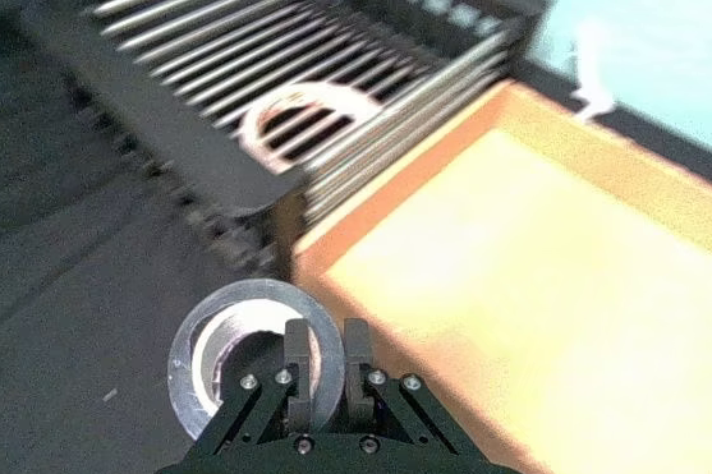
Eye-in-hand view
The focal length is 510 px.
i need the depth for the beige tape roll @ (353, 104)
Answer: approx. 13.5 inches
